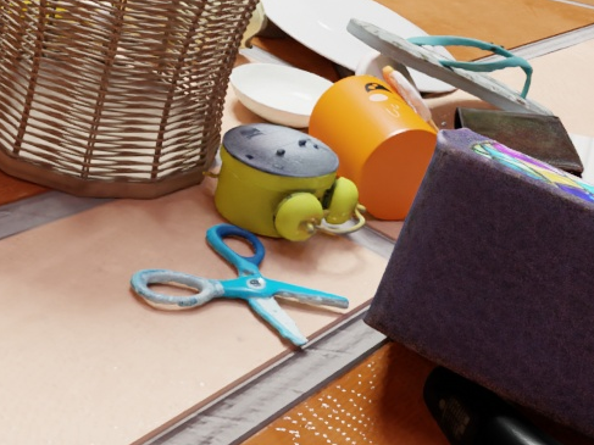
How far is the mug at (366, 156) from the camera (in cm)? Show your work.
Opposite edges: (319, 97), (418, 188)
Actual size parallel to the image plane ≈ 10.5 cm
Apparent size = sqrt((418 - 319)^2 + (188 - 97)^2) = 134 px
Focal length ≈ 1120 px
Distance = focal length * actual size / apparent size = 1120 * 10.5 / 134 = 87.8 cm
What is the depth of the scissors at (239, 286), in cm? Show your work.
Opposite edges: (131, 287), (308, 341)
Actual size parallel to the image plane ≈ 11.6 cm
Apparent size = sqrt((308 - 131)^2 + (341 - 287)^2) = 185 px
Distance = focal length * actual size / apparent size = 1120 * 11.6 / 185 = 70.2 cm
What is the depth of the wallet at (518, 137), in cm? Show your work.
Opposite edges: (454, 112), (582, 163)
Actual size parallel to the image plane ≈ 12.0 cm
Apparent size = sqrt((582 - 454)^2 + (163 - 112)^2) = 138 px
Distance = focal length * actual size / apparent size = 1120 * 12.0 / 138 = 97.4 cm
